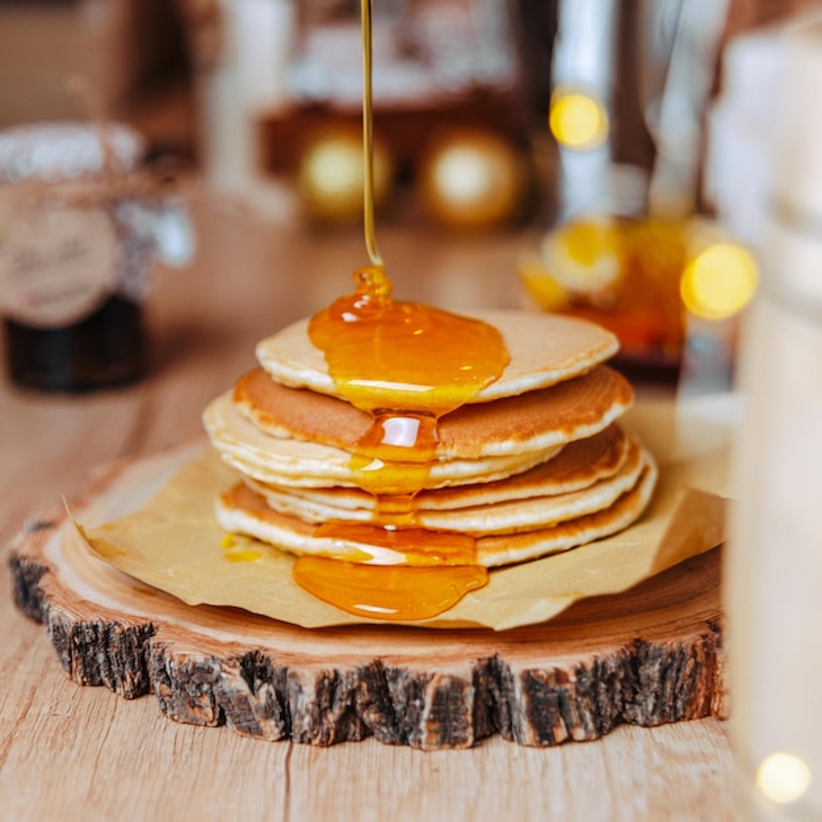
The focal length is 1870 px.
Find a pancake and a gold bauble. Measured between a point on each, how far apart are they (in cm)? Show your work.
Pancake: at (487, 546), depth ~ 48.2 cm
Gold bauble: at (472, 179), depth ~ 108.5 cm
Gap across the image ~ 17.0 cm
Depth gap = 108.5 - 48.2 = 60.3 cm
Total distance = sqrt(gap across the image**2 + depth gap**2) = sqrt(17.0**2 + 60.3**2) = 62.7 cm
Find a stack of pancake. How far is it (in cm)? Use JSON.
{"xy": [479, 453], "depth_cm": 47.3}
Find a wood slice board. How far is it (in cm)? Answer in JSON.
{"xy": [378, 663], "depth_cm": 44.7}
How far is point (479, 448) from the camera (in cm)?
47.3
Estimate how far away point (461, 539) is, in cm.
48.4
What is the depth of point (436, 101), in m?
1.39
